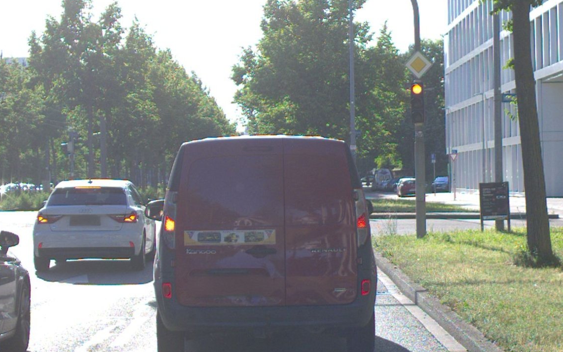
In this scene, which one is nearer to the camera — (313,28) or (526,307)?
(526,307)

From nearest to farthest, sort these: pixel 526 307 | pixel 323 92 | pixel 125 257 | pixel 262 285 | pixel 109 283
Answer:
pixel 262 285
pixel 526 307
pixel 109 283
pixel 125 257
pixel 323 92

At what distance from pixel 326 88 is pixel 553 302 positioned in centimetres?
5931

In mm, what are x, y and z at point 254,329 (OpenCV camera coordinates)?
(-206, 1151, 12802)

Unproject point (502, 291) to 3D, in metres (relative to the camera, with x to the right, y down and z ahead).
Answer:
(2.48, 1.28, 18.94)

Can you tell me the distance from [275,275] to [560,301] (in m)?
5.37

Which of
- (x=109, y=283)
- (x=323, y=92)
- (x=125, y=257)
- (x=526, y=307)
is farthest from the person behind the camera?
(x=323, y=92)

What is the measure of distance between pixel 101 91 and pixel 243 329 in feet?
219

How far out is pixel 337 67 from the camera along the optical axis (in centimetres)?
7741

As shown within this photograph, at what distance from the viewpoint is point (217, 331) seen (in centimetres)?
1287

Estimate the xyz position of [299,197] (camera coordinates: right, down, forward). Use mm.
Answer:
(134, 160, 12907)

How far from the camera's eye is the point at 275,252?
42.2ft

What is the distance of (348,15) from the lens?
78422mm

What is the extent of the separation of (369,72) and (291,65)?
4035 mm

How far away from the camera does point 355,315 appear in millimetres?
12836

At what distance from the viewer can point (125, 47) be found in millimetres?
78414

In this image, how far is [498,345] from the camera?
45.3ft

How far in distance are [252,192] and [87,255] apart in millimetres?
13475

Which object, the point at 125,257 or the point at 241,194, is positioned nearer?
the point at 241,194

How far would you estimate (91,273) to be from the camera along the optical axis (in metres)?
26.2

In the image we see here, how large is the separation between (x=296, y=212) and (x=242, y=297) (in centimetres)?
77

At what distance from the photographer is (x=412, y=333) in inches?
634

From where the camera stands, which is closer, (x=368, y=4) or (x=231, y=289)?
(x=231, y=289)
